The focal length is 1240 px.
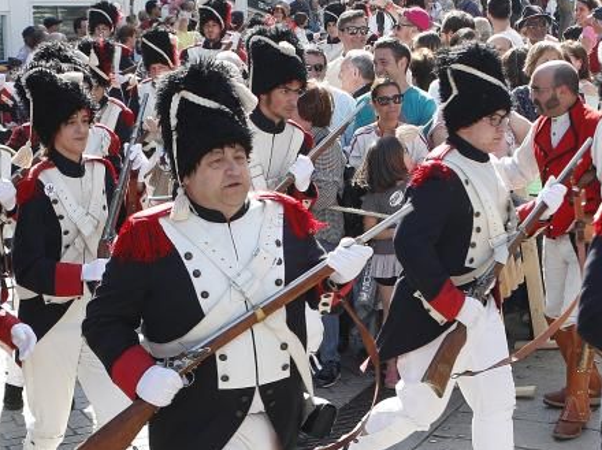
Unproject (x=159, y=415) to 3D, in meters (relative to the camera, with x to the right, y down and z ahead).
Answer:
(-0.47, 0.63, 4.18)

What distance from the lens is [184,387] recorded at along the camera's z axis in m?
4.11

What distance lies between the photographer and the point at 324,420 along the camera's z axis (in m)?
4.27

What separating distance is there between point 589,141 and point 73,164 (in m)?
2.72

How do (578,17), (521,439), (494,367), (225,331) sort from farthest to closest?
(578,17) → (521,439) → (494,367) → (225,331)

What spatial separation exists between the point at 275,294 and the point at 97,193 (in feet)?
7.39

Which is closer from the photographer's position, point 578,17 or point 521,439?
point 521,439

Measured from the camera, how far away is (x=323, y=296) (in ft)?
15.2

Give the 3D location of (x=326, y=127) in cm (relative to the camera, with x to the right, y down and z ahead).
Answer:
(17, -64, 818)

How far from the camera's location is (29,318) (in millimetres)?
5795

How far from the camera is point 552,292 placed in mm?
7227

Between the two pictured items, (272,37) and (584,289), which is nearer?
(584,289)

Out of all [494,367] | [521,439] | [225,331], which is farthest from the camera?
[521,439]

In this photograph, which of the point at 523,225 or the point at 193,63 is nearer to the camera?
the point at 193,63

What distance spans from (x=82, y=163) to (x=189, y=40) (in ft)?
21.5

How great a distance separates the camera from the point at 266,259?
4.18 m

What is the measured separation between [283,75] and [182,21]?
843 centimetres

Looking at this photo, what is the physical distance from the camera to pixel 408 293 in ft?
17.8

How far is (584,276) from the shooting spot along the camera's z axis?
13.4 ft

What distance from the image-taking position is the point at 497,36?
33.1 ft

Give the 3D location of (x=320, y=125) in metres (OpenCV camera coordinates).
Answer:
(0.13, -0.66, 8.16)

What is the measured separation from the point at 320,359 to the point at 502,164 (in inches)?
98.2

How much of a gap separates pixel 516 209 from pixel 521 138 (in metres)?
2.02
